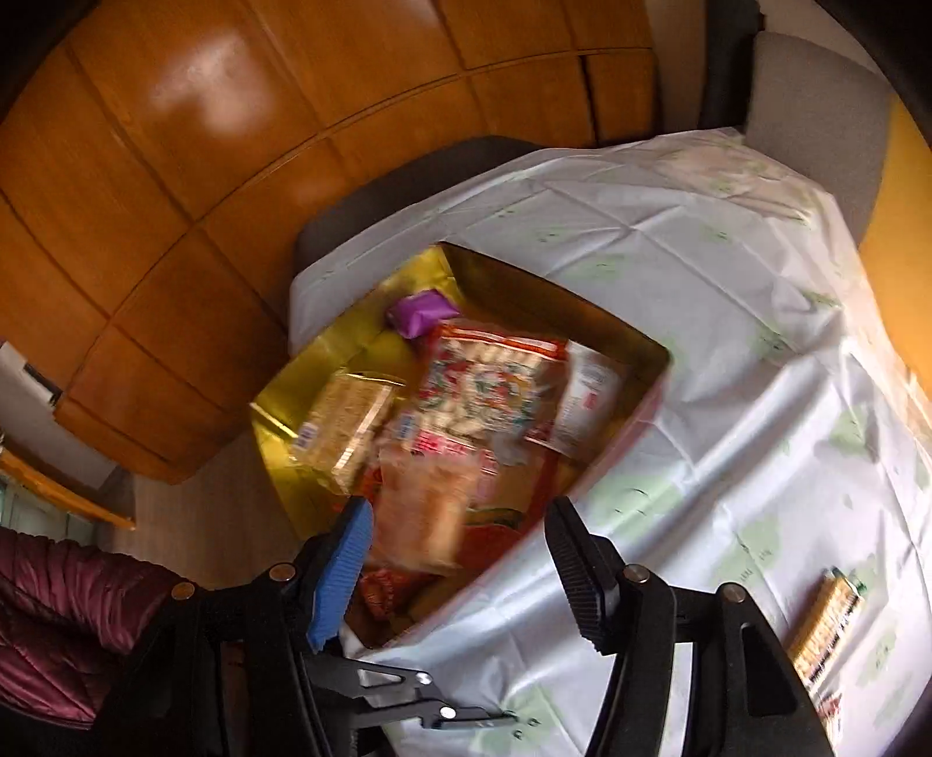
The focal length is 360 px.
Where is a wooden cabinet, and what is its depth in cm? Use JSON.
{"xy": [233, 175], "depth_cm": 57.9}
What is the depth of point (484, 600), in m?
0.215
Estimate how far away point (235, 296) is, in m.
0.809
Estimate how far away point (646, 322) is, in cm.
28.2
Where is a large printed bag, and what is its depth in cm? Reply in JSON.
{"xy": [495, 391], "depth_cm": 26.7}
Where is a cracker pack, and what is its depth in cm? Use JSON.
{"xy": [350, 425], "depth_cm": 29.6}
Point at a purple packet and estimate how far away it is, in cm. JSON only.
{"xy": [423, 312], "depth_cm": 34.0}
